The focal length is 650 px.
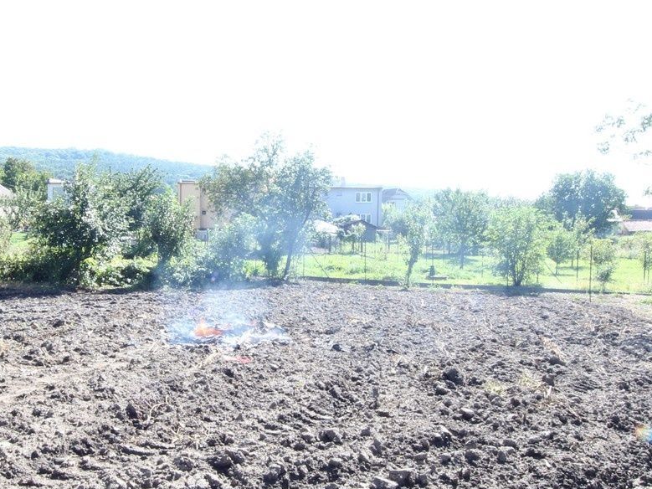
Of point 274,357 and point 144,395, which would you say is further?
point 274,357

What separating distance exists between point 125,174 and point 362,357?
15.3 m

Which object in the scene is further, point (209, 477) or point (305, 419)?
point (305, 419)

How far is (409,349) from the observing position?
12.8 metres

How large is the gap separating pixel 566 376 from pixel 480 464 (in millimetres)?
4639

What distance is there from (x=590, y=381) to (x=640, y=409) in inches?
50.7

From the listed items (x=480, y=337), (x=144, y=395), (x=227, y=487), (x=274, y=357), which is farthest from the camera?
(x=480, y=337)

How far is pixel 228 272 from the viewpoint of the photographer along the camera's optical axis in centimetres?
2328

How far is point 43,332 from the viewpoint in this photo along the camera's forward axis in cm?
1286

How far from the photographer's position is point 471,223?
38663 millimetres

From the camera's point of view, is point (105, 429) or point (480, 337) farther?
point (480, 337)

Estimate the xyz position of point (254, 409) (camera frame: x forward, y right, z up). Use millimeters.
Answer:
(8559, -978, -2209)

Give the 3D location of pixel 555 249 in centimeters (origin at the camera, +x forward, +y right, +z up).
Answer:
(3086, 1012, -24)

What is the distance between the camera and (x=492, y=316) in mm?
17764

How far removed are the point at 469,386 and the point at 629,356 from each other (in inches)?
187

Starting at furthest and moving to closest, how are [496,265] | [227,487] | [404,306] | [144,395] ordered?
[496,265]
[404,306]
[144,395]
[227,487]

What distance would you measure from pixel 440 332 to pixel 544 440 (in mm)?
6838

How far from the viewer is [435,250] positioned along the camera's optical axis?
5020 centimetres

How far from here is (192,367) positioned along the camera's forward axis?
1049cm

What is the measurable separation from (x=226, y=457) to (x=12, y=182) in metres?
67.7

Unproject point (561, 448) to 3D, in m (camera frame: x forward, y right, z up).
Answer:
(8.01, 2.70, -2.40)

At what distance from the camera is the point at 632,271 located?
35.2 meters

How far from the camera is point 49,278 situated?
826 inches
